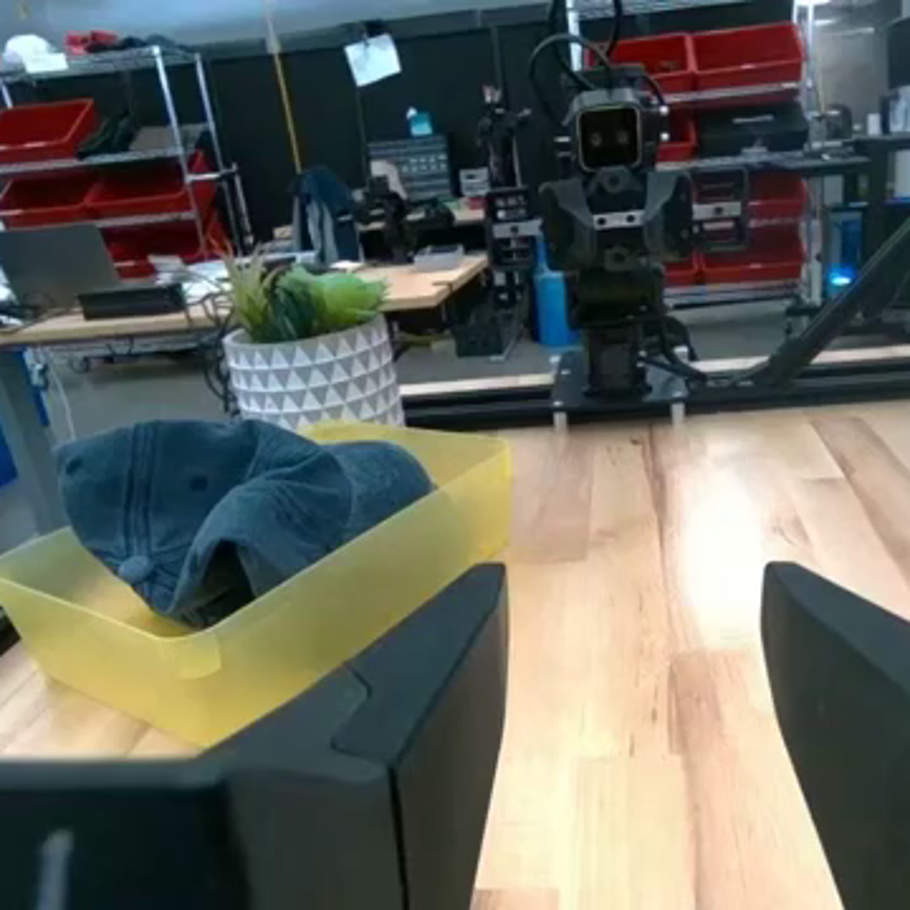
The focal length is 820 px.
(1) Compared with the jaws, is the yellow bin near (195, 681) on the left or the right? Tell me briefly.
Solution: Confirmed: left.
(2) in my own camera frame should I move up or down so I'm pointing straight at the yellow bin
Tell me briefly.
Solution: Down.
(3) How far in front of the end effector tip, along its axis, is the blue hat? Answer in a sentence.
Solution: That'd be 0.333 metres.
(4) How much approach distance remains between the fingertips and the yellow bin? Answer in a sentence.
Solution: It's 0.210 metres.
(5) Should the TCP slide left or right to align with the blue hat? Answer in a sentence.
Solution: The answer is left.
